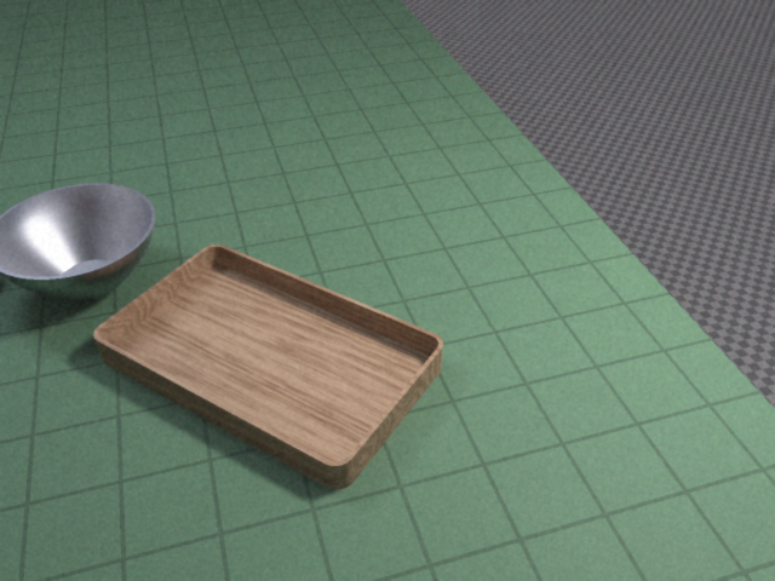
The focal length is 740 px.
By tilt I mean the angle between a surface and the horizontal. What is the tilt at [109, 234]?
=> 49°
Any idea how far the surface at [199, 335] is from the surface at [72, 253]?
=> 0.142 meters
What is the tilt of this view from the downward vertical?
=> 50°
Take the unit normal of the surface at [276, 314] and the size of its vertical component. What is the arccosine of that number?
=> 0°
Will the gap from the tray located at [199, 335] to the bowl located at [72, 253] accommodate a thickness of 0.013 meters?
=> yes
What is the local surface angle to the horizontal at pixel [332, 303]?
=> 90°
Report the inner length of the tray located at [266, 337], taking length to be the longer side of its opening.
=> 0.201 meters
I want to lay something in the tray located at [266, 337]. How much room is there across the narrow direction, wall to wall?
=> 0.117 meters
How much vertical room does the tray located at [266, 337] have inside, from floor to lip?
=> 0.019 meters
